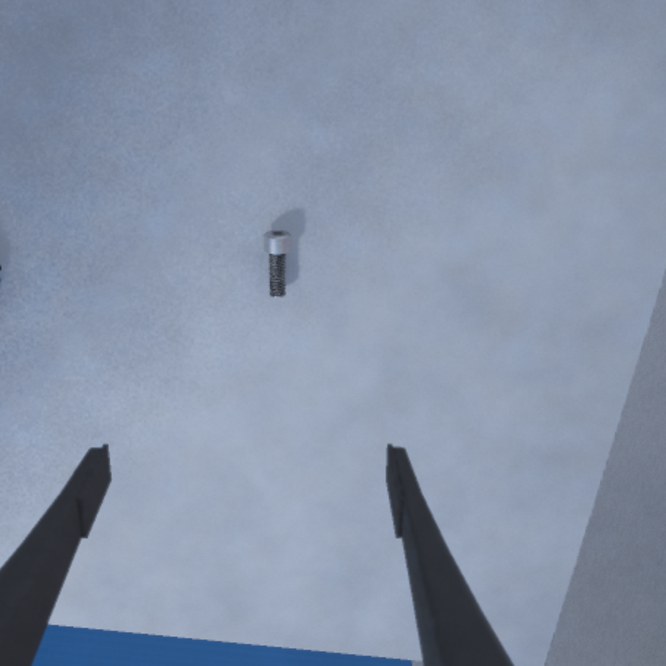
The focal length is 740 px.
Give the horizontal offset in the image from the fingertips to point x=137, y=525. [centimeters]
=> Left by 8.0 centimeters.
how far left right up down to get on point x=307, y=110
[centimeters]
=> Right by 1.1 centimeters; up by 3.3 centimeters.
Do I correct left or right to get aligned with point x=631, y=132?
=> Right.
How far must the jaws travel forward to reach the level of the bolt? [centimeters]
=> 20.8 centimeters.
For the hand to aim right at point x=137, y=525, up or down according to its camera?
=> Down.
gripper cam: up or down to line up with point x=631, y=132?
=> Up.
